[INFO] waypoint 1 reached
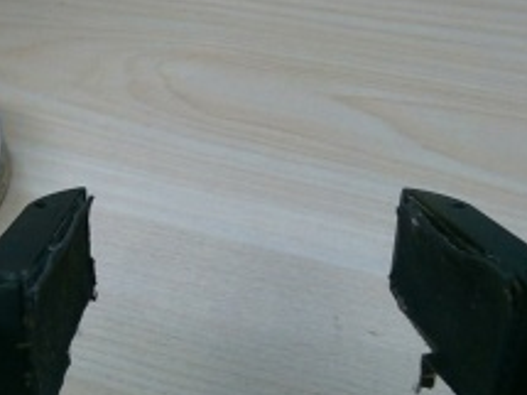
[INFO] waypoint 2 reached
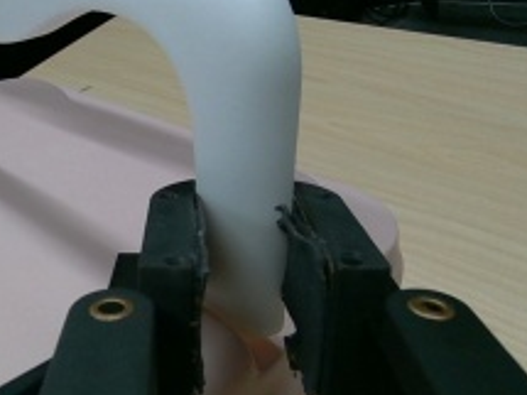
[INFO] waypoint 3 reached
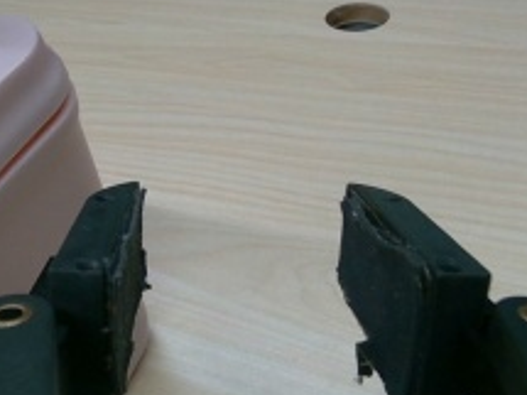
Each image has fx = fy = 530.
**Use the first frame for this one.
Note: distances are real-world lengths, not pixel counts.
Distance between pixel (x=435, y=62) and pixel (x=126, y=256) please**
Estimated: 6 in.

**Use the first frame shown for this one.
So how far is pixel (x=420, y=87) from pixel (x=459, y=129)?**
1 in

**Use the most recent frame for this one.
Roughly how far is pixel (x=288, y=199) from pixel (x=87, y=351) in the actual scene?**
About 9 in, straight-line.

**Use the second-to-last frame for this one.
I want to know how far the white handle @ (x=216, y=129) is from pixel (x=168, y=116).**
Close to 17 in.

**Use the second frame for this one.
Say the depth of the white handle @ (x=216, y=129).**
That's 3 in.

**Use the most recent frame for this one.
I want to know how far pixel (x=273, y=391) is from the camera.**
Maybe 8 in.

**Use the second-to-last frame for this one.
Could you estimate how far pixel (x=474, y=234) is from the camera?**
14 in from the camera.

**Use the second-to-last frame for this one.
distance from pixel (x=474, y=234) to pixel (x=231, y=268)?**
Somewhere around 11 in.

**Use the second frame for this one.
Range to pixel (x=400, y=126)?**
It's about 17 in away.

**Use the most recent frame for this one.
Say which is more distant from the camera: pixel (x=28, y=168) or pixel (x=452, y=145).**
Pixel (x=452, y=145) is further away.

